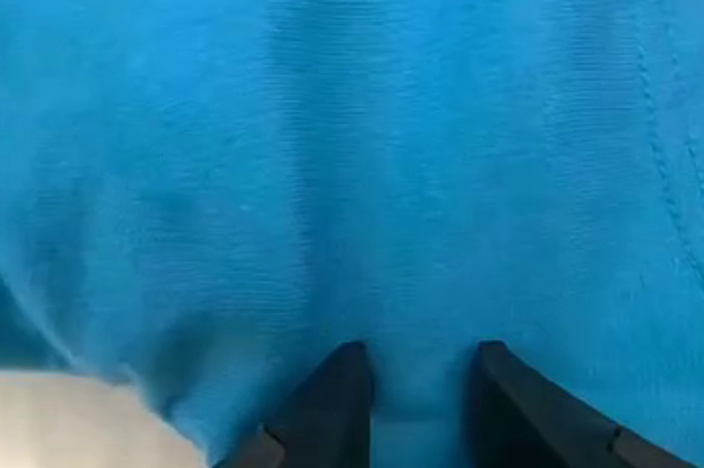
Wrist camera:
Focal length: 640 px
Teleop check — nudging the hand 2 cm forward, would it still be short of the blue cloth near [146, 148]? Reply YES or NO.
NO.
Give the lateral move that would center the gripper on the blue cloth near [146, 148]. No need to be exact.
Left: 0.04 m.
